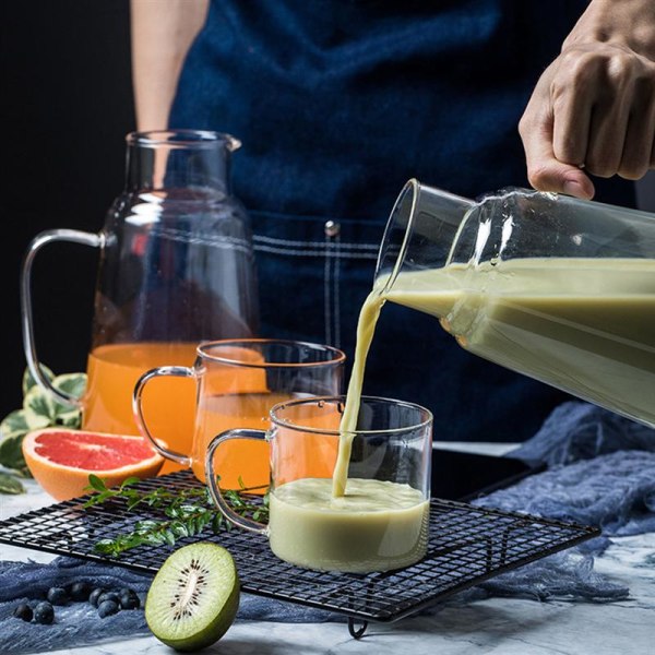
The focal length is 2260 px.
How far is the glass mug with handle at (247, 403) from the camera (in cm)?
140.3
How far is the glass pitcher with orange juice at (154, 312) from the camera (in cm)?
152.9
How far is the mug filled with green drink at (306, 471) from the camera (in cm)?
125.5
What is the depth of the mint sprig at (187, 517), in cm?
133.4
